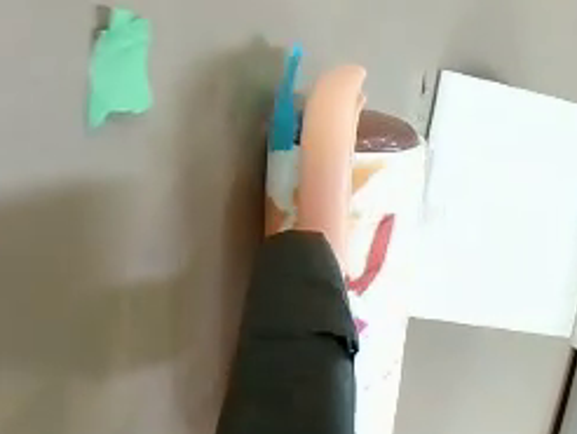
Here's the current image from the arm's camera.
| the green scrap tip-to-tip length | 1.0 inches |
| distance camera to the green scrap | 7.4 inches |
